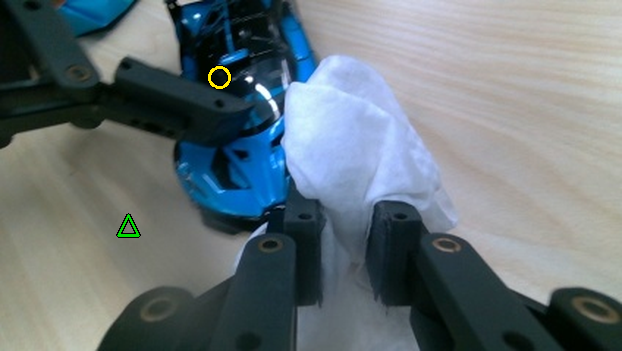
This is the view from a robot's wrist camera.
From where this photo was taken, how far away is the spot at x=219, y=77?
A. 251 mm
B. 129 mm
B.
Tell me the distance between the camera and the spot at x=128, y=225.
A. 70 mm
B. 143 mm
B.
